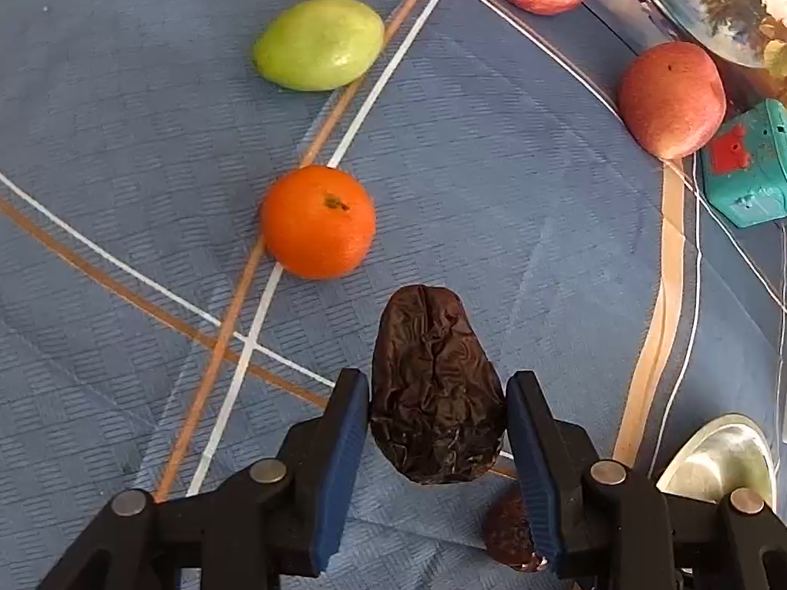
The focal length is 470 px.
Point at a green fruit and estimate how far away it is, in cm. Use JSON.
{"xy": [322, 43], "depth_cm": 16.4}
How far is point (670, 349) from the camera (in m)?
0.261
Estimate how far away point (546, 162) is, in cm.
24.1
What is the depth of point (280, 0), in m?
0.188
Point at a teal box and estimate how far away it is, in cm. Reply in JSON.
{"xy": [755, 165], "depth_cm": 29.5}
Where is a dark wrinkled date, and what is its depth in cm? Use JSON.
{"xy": [438, 398], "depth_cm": 11.4}
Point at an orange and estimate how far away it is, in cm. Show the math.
Location: (317, 217)
Opposite edges: (260, 222), (375, 222)
Size in the image = 375 - 260 = 115 px
Actual size ≈ 3.9 cm
Distance = focal length × actual size / size in the image = 470 × 3.9 / 115 = 15.9 cm
